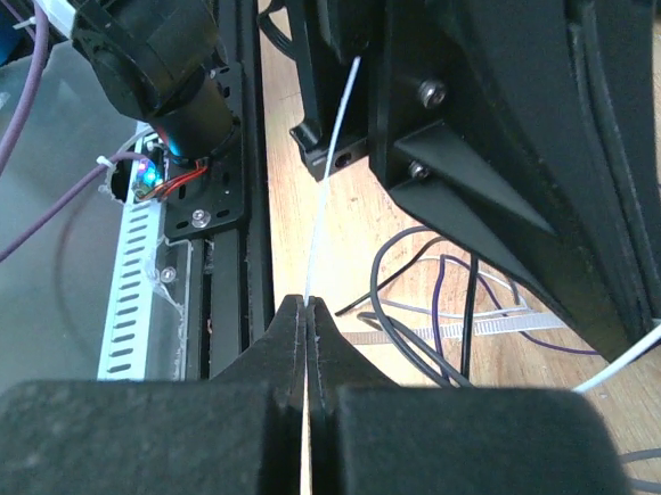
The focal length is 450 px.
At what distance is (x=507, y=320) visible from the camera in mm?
257

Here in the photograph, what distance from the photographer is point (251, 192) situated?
35.9 centimetres

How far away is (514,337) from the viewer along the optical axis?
0.251 meters

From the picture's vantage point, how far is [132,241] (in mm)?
366

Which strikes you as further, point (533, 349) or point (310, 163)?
point (533, 349)

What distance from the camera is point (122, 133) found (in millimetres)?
453

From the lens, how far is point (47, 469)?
2.9 cm

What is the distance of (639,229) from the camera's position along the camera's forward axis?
93mm

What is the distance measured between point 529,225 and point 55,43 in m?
0.709

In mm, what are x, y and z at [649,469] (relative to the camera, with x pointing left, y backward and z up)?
(-146, -206, -102)

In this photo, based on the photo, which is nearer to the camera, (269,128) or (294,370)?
(294,370)

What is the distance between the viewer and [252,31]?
48.4cm

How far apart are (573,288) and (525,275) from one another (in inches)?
0.58

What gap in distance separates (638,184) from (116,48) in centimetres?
28.3

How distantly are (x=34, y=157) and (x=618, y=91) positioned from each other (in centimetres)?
54.7

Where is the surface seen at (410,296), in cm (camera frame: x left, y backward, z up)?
(-5.0, -28.0, -3.1)

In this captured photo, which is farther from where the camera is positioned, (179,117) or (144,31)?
(179,117)
